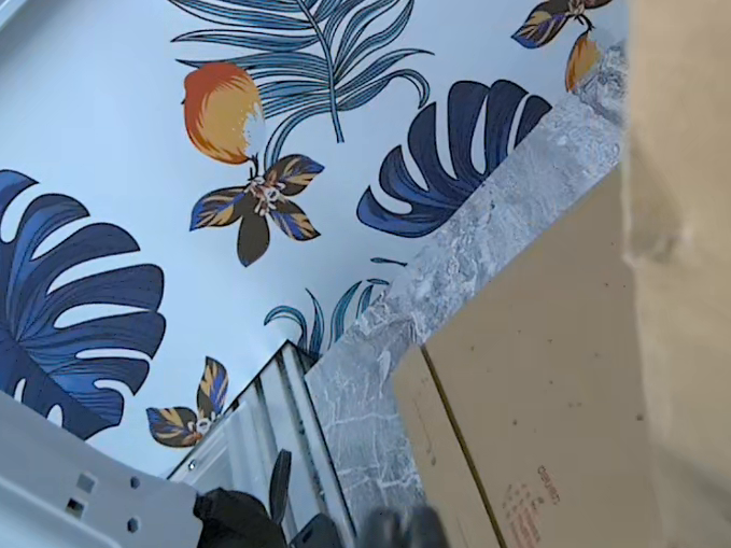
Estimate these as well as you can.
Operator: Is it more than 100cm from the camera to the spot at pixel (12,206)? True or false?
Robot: False.
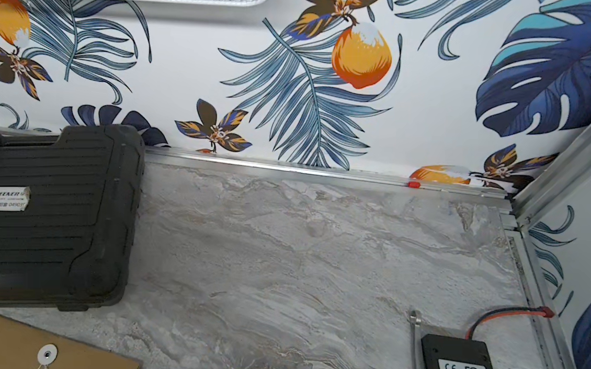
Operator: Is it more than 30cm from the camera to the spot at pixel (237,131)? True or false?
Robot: True.
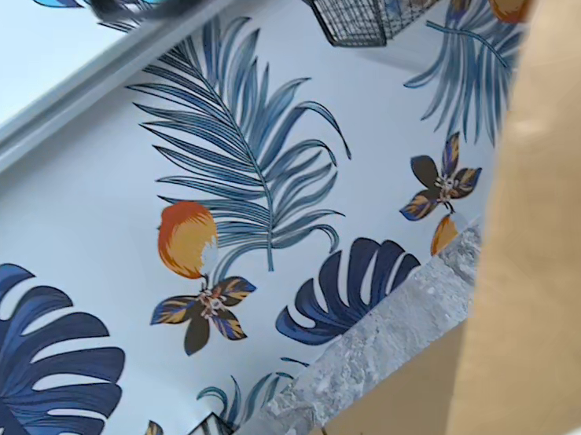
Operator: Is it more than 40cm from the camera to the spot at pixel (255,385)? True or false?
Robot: True.
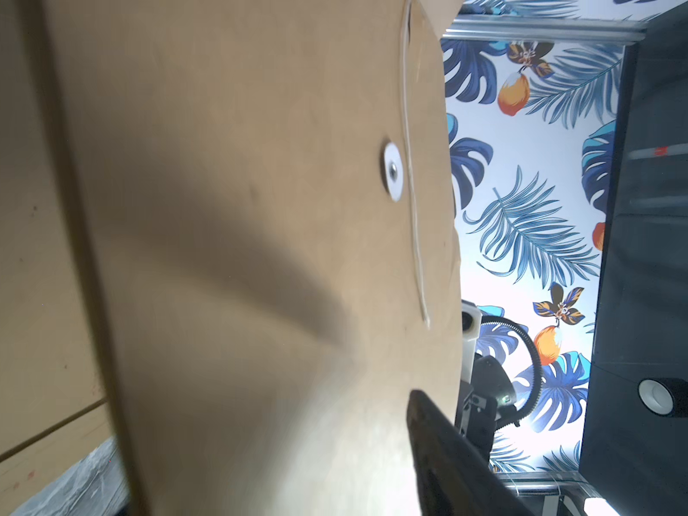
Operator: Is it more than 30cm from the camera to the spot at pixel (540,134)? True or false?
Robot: True.
